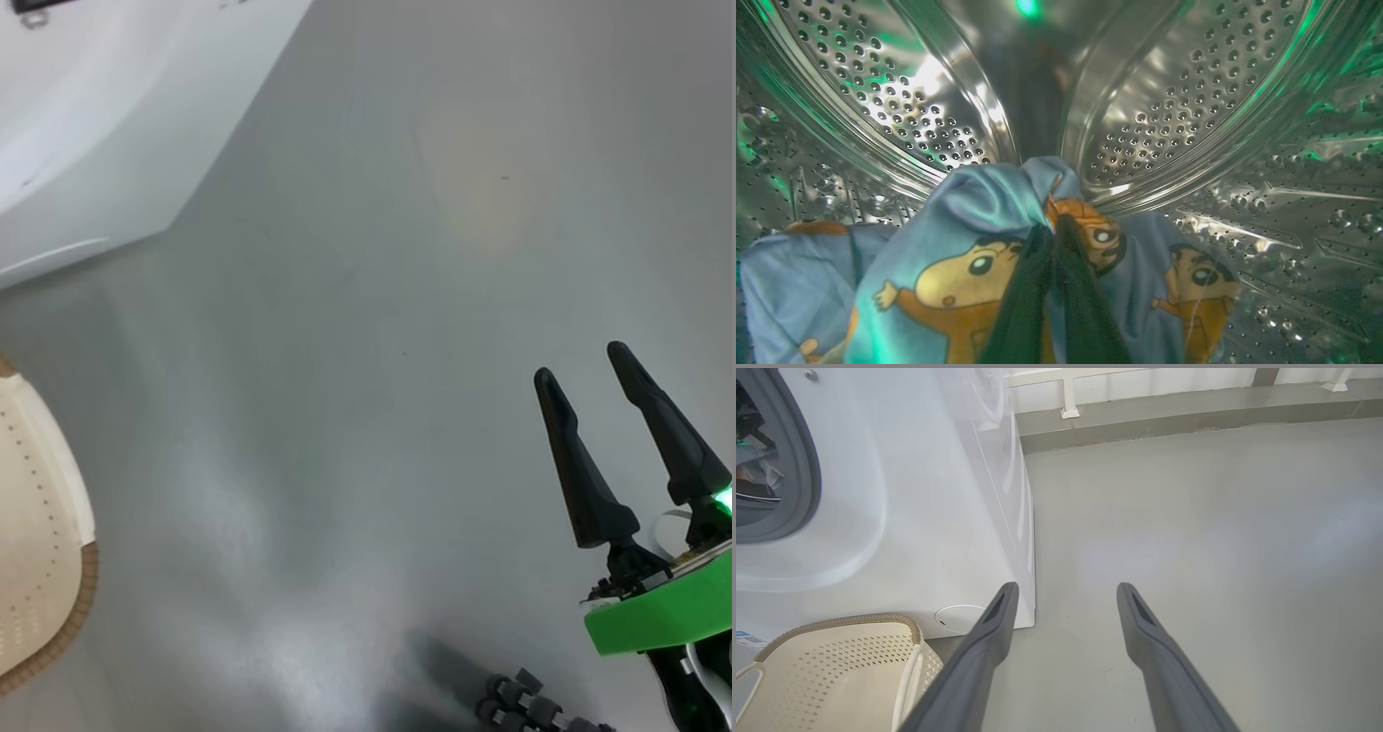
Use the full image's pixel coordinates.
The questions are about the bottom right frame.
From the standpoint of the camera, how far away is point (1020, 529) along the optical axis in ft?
1.403

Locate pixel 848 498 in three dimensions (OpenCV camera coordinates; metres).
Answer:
(-0.224, -0.058, 0.249)

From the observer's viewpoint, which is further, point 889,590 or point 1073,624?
point 1073,624

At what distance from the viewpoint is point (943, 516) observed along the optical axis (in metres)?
0.257

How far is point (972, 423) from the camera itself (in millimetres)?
236

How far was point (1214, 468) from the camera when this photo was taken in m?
0.761

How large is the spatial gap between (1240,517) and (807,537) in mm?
829

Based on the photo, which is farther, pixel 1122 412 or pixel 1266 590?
pixel 1122 412

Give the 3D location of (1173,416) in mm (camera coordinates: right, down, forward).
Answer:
(411, -499, 882)

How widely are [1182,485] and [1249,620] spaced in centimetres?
43.1

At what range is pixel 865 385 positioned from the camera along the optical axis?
16.4cm

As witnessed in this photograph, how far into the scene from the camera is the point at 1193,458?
811mm

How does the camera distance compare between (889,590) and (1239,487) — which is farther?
(1239,487)

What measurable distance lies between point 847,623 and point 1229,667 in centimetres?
61.7

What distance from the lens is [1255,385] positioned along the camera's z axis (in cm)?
100.5

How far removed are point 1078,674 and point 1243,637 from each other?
0.962 feet

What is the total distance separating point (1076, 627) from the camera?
1.540 ft
